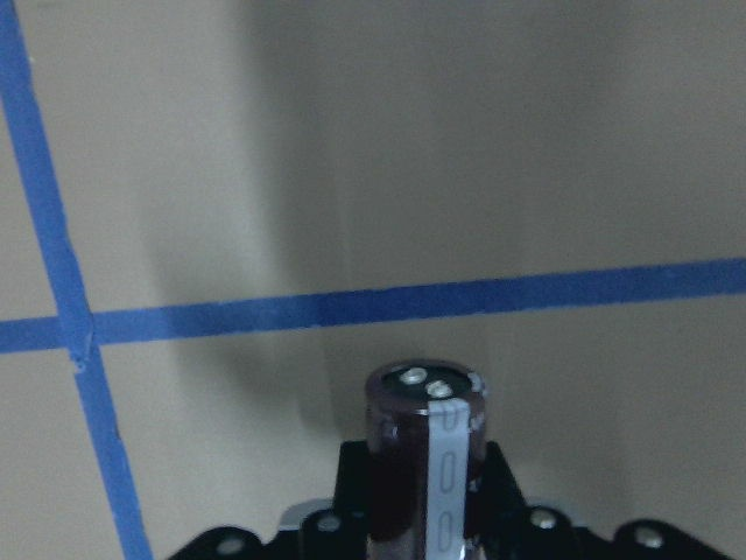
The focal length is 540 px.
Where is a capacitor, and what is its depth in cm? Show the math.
Position in the image: (426, 403)
Edge pixels: (371, 459), (484, 459)
Size in pixels = 484 − 371 = 113 px
Real size ≈ 2.8 cm
Distance = focal length × real size ÷ size in pixels = 540 × 2.8 ÷ 113 = 13.4 cm
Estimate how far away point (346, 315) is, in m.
0.151
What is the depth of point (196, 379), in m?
0.159
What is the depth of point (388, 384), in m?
0.135
